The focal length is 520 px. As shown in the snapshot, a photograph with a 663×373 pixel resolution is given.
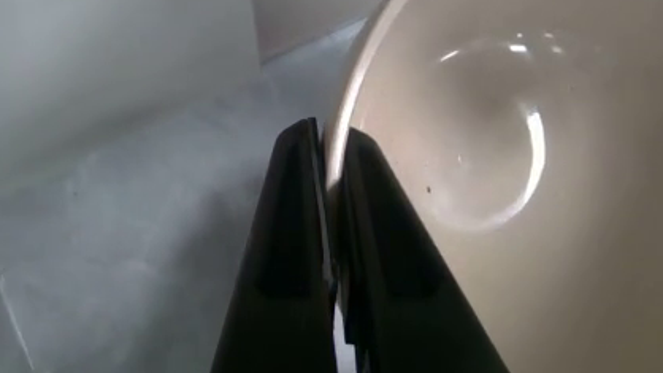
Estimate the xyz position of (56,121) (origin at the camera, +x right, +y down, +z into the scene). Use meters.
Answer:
(-0.261, -0.061, 0.465)

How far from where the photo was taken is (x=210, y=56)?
50.2cm

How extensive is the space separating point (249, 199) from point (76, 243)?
0.778 feet

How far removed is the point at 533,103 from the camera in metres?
0.17

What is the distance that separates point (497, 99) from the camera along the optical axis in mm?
163

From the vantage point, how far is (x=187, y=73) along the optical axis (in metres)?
0.52

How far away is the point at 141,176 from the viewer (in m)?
0.68

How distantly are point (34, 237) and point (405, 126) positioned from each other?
0.65 m

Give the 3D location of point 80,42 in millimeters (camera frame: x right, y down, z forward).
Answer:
(-179, -103, 349)

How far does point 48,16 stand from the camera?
0.30 m

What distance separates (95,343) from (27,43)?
1.553 ft

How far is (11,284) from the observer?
0.64m

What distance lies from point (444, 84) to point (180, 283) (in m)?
0.60

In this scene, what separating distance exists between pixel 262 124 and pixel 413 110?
0.58 meters

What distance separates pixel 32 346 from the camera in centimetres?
64.9

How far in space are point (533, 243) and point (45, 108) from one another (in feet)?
1.35

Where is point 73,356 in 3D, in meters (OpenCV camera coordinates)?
(-0.341, 0.225, 0.658)

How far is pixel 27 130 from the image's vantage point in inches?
17.93
